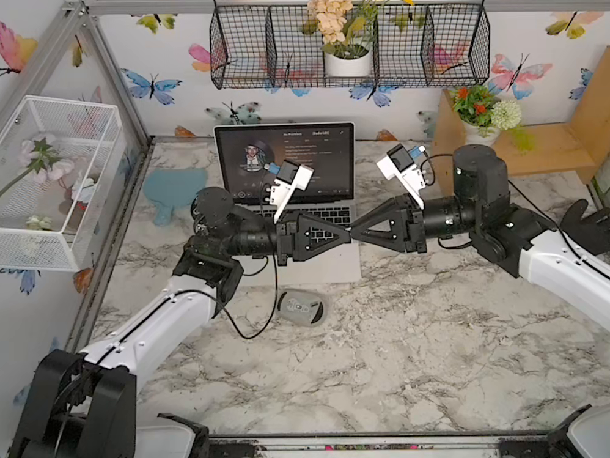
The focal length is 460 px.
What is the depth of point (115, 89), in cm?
110.0
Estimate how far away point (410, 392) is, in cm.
83.6
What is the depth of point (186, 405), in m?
0.823
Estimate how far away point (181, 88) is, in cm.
114.7
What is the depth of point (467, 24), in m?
0.974
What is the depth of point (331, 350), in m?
0.879
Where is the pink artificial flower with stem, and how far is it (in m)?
(40, 156), 0.734 m
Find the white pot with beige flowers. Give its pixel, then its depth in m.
(346, 44), 0.910 m
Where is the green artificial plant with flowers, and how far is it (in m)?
(476, 104), 0.974 m
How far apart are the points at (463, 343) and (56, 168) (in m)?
0.792
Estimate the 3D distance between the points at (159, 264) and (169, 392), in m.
0.274
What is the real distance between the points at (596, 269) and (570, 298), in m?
0.044
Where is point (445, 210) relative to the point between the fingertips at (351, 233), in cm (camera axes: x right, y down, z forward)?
13.2, -3.5, -2.8
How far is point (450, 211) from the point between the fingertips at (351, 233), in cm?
14.4
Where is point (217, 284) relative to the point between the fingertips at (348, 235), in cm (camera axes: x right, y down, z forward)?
-17.3, 5.6, -8.0
